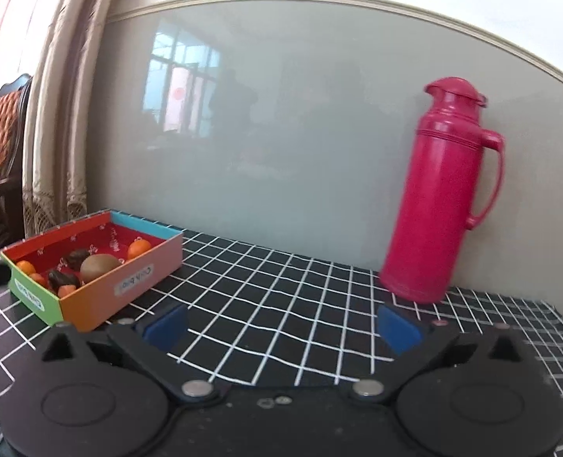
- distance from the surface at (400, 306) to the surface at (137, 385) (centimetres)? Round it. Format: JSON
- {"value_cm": 46}
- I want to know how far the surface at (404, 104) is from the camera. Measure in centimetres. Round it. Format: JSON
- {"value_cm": 49}
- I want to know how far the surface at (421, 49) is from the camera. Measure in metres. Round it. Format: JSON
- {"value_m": 0.45}
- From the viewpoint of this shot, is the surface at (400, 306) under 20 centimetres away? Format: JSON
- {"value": false}
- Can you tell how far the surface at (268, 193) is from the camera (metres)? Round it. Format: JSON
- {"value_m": 0.60}
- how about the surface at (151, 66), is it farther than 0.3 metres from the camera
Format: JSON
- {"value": true}
